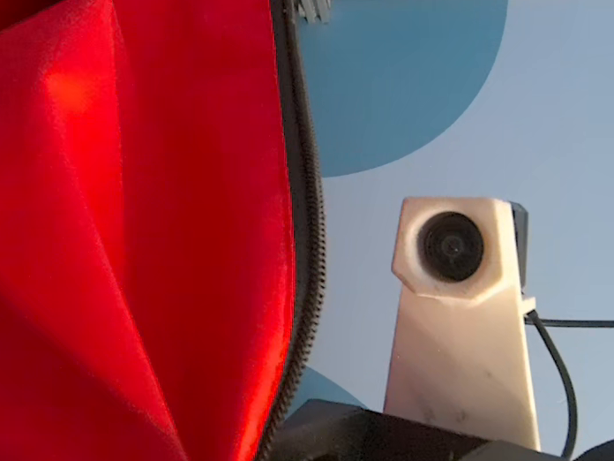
**Question:** Would you say point (457, 210) sits under 0.1 m away from the camera? (yes/no)
**Answer:** No

**Question:** Would you say point (534, 145) sits under 0.32 m away from the camera? (yes/no)
**Answer:** No

**Question:** Would you say point (483, 24) sits under 0.3 m away from the camera? (yes/no)
**Answer:** No

**Question:** Would you say point (493, 261) sits under 0.094 m away from the camera? (yes/no)
**Answer:** No

**Question:** Would you say point (437, 109) sits under 0.4 m away from the camera? (yes/no)
**Answer:** No

